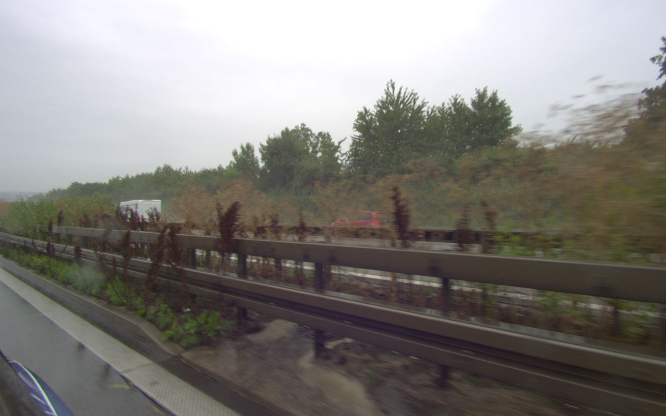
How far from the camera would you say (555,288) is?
84.6 inches

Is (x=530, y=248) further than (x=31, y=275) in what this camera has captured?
No

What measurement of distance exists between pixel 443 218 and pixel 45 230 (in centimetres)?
1180

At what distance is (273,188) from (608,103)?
44296 mm

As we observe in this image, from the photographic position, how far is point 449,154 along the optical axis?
1303 inches

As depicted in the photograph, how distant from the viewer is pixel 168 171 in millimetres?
77040

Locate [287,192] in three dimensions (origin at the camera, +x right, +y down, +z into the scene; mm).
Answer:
(-5532, -1835, 44264)

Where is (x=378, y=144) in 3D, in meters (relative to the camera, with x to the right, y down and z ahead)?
(4.35, -5.92, 34.83)

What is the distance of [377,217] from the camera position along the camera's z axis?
15.1 ft

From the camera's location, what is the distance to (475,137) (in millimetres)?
31241

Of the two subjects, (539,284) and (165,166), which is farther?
(165,166)

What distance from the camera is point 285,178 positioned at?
4352 cm

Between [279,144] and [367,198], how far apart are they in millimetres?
42358

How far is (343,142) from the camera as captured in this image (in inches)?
1588

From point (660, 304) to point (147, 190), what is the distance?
8270cm

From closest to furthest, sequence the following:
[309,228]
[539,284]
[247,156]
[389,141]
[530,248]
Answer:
[539,284] → [530,248] → [309,228] → [389,141] → [247,156]

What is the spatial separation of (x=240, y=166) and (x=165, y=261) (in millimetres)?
43064

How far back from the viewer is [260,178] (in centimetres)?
4927

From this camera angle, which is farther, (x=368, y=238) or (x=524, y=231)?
(x=368, y=238)

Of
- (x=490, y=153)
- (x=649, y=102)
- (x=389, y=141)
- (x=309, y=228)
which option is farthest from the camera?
(x=389, y=141)

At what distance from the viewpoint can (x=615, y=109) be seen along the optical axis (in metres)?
2.86

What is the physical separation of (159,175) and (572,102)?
83415 millimetres

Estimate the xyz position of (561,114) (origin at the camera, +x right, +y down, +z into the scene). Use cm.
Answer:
(188, -75, 301)
